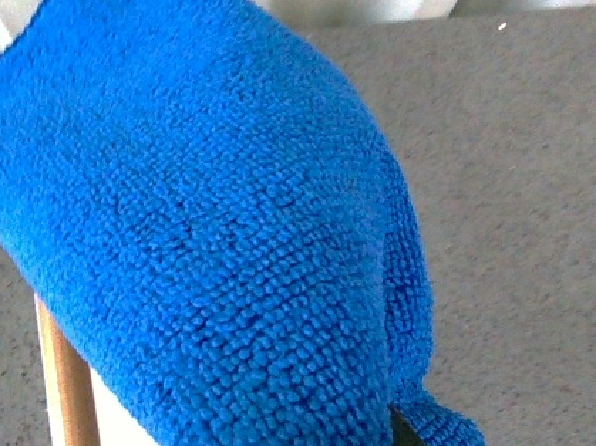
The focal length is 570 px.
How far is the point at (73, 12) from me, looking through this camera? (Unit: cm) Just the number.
14.1
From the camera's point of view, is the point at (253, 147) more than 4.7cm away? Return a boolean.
true
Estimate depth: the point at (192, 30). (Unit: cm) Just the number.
13.0
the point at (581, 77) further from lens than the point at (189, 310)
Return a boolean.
true
